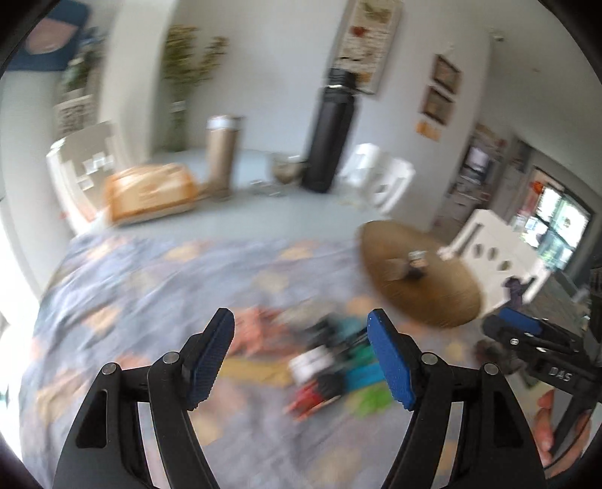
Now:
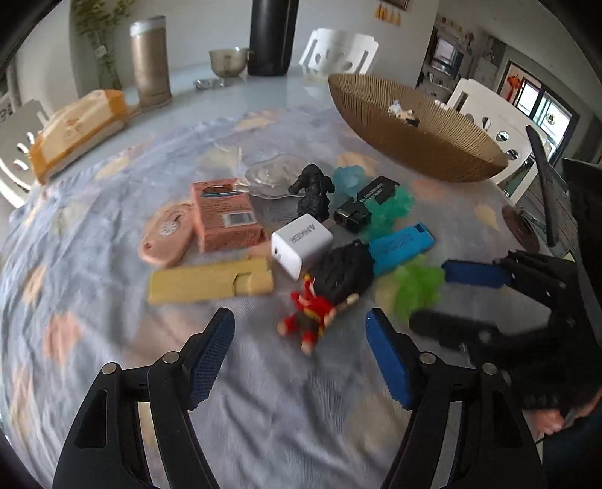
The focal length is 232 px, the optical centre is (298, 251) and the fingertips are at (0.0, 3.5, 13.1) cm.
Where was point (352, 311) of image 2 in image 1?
[330, 407]
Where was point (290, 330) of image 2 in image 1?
[293, 408]
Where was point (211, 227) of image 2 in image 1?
[256, 345]
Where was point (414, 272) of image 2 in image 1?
[374, 392]
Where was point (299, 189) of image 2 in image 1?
[315, 329]
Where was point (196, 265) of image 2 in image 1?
[241, 361]
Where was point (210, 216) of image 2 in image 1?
[257, 336]
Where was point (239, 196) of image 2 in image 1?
[278, 327]
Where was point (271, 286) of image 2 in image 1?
[287, 384]
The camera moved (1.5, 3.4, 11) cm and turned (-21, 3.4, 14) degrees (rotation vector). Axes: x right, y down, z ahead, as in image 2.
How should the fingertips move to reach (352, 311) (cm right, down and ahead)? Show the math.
Same point in image 1: (330, 407)
Lens distortion: too large to triangulate
Depth ≈ 13.8 cm
Right of the camera ≈ 3.4 cm
Down from the camera ≈ 3.8 cm
Offset = (right, down, depth) - fingertips = (3.4, 3.8, 13.8) - (0.0, 3.5, 13.1) = (3.4, 0.3, 0.7) cm
Between the fingers? maybe
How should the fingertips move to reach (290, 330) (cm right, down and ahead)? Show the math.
Same point in image 1: (293, 408)
Lens distortion: too large to triangulate
Depth ≈ 11.8 cm
Right of the camera ≈ -0.4 cm
Down from the camera ≈ 4.2 cm
Offset = (right, down, depth) - fingertips = (-0.4, 4.2, 11.8) - (0.0, 3.5, 13.1) = (-0.4, 0.7, -1.3) cm
Between the fingers? yes
